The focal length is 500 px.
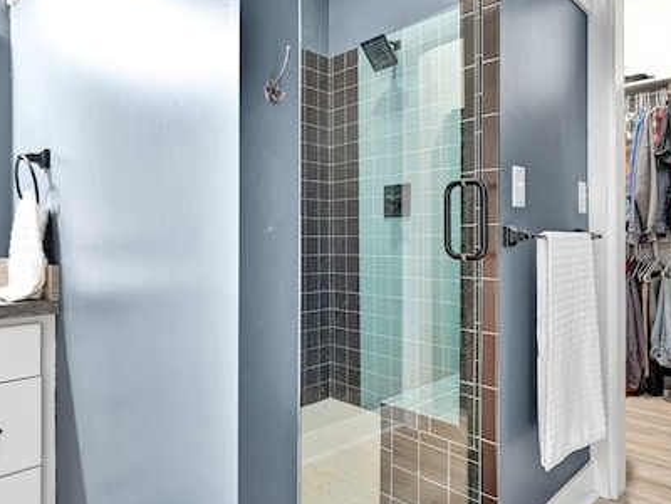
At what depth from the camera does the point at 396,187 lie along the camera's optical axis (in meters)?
1.32

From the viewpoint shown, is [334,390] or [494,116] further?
[494,116]

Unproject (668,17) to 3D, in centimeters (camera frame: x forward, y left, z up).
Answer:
(328, -224, 158)

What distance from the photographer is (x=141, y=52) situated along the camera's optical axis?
1.13 metres

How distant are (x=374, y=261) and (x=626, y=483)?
5.94ft

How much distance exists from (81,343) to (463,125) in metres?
1.29

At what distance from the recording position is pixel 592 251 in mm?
2017

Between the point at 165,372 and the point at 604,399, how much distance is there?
5.97 feet

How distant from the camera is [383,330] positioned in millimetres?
1302

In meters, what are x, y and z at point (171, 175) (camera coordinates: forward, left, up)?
(1.05, 0.34, 0.16)

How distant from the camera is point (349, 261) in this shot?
118 centimetres

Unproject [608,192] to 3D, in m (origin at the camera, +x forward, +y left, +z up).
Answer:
(2.04, -1.12, 0.25)

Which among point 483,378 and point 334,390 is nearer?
point 334,390

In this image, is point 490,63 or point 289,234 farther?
point 490,63

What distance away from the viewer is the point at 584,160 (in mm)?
2064

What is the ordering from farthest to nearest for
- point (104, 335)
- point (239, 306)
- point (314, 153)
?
point (104, 335) → point (314, 153) → point (239, 306)

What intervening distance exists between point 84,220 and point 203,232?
681mm

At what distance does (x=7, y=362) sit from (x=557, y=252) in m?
1.75

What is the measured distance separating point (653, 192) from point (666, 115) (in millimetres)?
526

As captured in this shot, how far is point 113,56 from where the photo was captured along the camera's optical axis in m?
1.26

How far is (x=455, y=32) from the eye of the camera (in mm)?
1463

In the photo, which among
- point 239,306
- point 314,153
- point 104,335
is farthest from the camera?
point 104,335

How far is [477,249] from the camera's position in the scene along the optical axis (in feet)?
4.82
